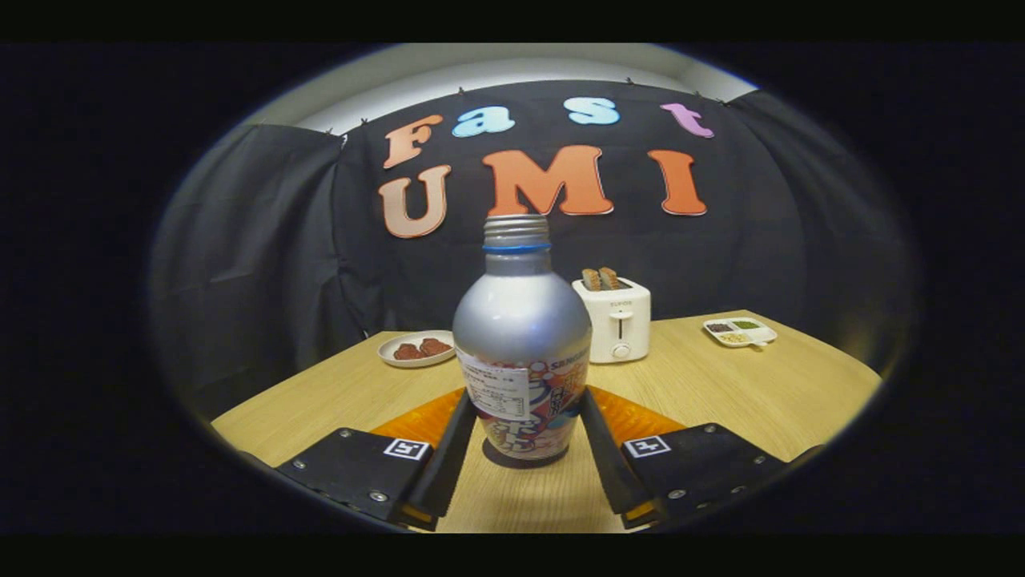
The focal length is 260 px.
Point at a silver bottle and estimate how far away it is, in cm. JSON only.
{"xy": [521, 325], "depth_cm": 9.7}
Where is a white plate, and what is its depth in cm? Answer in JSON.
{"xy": [443, 335], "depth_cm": 67.1}
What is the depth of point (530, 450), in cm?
12.5
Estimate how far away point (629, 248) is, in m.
0.65
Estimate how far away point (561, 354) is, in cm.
10.0
